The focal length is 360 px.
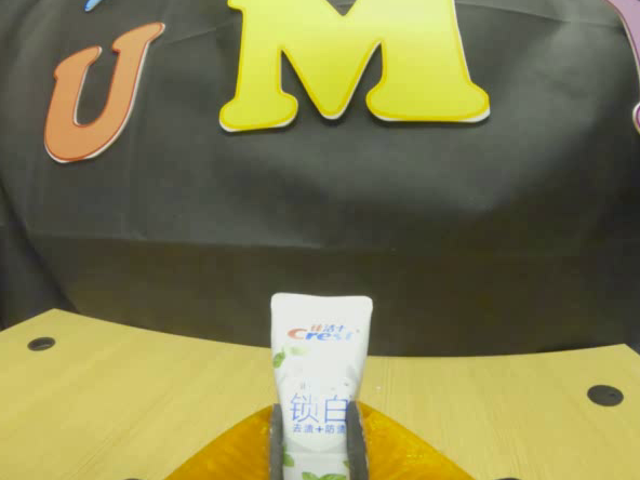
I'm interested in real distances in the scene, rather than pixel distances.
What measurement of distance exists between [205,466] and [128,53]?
2.184 ft

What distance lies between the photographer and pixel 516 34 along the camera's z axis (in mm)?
325

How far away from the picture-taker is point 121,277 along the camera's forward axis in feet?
1.677

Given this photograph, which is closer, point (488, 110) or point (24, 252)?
point (488, 110)

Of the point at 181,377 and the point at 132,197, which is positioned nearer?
the point at 181,377

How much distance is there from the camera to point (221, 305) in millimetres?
493

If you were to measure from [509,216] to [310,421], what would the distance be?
36.9 centimetres

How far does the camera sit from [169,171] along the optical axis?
1.543 ft

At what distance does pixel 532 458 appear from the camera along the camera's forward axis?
0.219 meters

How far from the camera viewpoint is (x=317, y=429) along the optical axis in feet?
0.370

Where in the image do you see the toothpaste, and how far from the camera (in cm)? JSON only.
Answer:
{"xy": [318, 421], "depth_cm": 11.5}

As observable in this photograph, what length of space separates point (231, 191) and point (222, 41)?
0.890 ft

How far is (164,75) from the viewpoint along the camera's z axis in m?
0.457

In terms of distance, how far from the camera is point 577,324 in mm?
398

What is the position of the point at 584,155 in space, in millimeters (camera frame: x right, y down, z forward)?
(330, -126, 331)

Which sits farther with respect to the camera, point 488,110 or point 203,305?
point 203,305

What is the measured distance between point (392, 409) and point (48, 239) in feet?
2.182

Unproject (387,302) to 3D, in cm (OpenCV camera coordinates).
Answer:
(8.9, 9.2, 44.4)
